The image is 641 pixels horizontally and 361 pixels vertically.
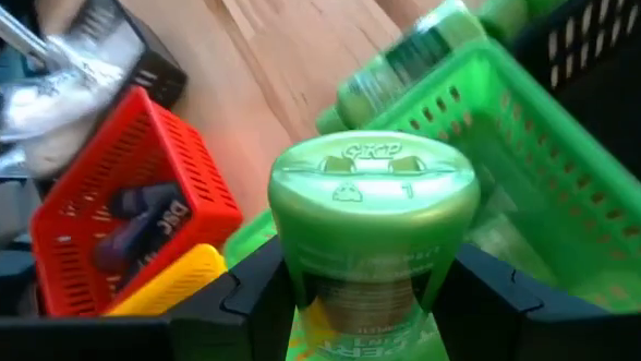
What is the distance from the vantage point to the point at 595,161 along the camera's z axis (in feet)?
0.338

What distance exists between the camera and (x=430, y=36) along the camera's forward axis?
170mm

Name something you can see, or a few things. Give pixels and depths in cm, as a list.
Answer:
- ridged cap (373, 227): 5.8 cm

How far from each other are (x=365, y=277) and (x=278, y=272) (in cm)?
1.9

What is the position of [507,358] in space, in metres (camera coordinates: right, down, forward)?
(0.033, 0.031, 0.061)

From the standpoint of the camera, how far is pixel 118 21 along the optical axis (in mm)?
283

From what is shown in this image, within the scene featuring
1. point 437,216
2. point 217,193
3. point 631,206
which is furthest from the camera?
point 217,193

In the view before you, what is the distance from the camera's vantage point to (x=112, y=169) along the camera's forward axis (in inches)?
10.70

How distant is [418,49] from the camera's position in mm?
172

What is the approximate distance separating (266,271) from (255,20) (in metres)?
0.241

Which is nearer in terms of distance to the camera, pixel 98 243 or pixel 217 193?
pixel 217 193

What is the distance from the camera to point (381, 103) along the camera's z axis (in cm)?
17.9

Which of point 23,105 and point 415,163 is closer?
point 415,163

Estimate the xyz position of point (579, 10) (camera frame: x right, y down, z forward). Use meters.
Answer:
(0.092, -0.061, 0.121)

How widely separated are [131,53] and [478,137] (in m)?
0.251

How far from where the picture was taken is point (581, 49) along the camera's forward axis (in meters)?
0.141

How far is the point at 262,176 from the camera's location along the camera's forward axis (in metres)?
0.241

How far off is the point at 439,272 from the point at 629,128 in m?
0.135
